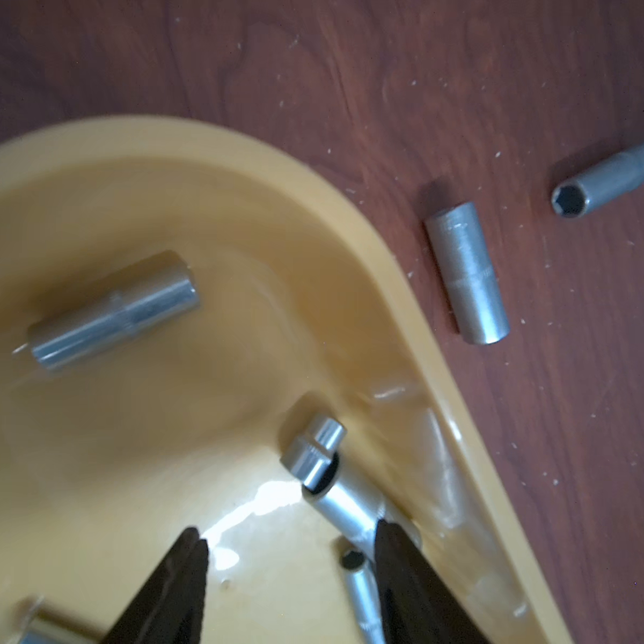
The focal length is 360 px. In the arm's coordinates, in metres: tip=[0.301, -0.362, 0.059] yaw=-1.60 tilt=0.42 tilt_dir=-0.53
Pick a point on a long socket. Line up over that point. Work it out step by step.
Long socket: pixel (345, 500)
Going straight down, the gripper lands at: (272, 461)
Gap right in the image: about 0.023 m
Gap up in the image: about -0.009 m
Image right, in the arm's axes = (cos(yaw), sin(yaw)) = (cos(-1.60), sin(-1.60)) = (-0.029, -1.000)
Image up, in the arm's axes = (-sin(yaw), cos(yaw)) = (1.000, -0.029)
Move = gap right * image right + gap up * image up = 0.023 * (-0.029, -1.000) + (-0.009) * (1.000, -0.029) = (-0.010, -0.023) m
Goal = tip + move = (0.301, -0.362) + (-0.010, -0.023) = (0.291, -0.385) m
Length of the move = sqrt((-0.010)^2 + (-0.023)^2) = 0.025 m
Lined up before the move (within 0.02 m)? 0.025 >= 0.02, so no
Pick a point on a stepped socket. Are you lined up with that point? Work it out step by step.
Stepped socket: pixel (317, 448)
Going straight down, the gripper lands at: (272, 461)
Gap right in the image: about 0.015 m
Gap up in the image: about 0.008 m
Image right, in the arm's axes = (cos(yaw), sin(yaw)) = (cos(-1.60), sin(-1.60)) = (-0.029, -1.000)
Image up, in the arm's axes = (-sin(yaw), cos(yaw)) = (1.000, -0.029)
Move = gap right * image right + gap up * image up = 0.015 * (-0.029, -1.000) + 0.008 * (1.000, -0.029) = (0.008, -0.015) m
Goal = tip + move = (0.301, -0.362) + (0.008, -0.015) = (0.309, -0.377) m
Length of the move = sqrt(0.008^2 + (-0.015)^2) = 0.017 m
Lined up (within 0.02 m)? 0.017 < 0.02, so yes
